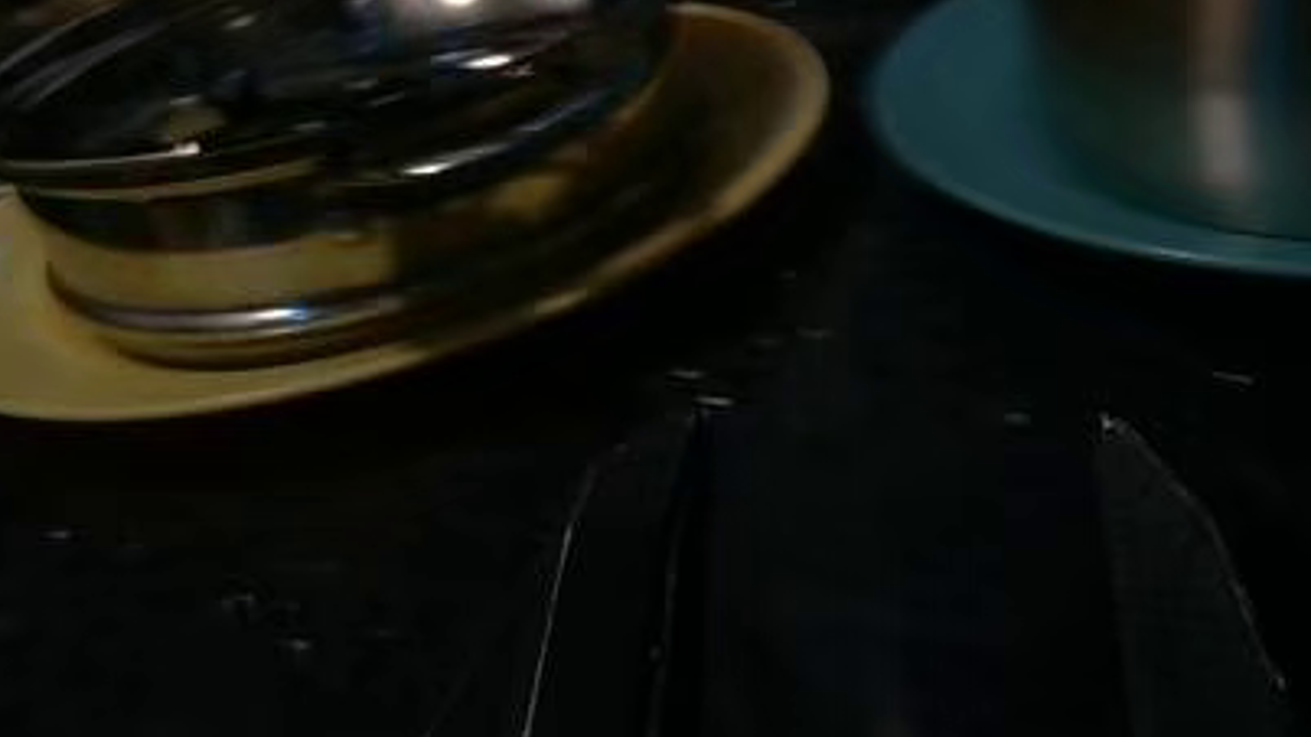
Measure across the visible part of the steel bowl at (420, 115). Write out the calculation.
Actual span: about 13.1 cm
Edge pixels: (38, 217), (662, 52)
Span in pixels = sqrt((662 - 38)^2 + (217 - 52)^2) = 645 px
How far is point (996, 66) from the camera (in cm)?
33.0
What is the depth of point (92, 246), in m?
0.26
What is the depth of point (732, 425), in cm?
23.7
